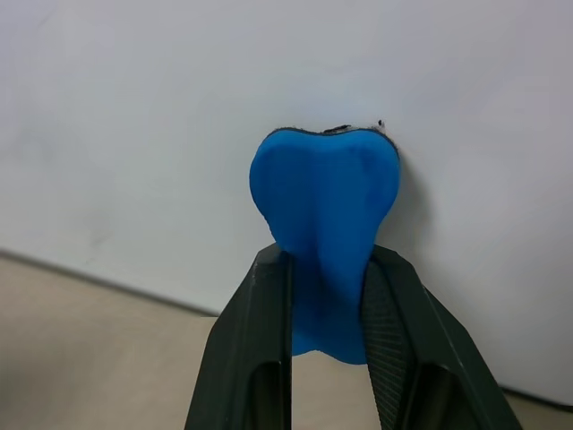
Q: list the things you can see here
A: a blue object, two dark gripper fingers, a whitish surface and a tan area.
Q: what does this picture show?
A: a dark two-fingered gripper is holding a bright blue object against a whitish surface, with a blurry tan area below.
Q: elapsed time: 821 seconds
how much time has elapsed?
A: 821 seconds have elapsed.
Q: Do you think the surface at [468, 235] or the small bright blue eraser block @ [324, 210] is closer to the camera?
A: small bright blue eraser block @ [324, 210]
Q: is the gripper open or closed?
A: closed around an object
Q: distance between the surface at [468, 235] and the small bright blue eraser block @ [324, 210], in cm? Just the number.
A: 4.9
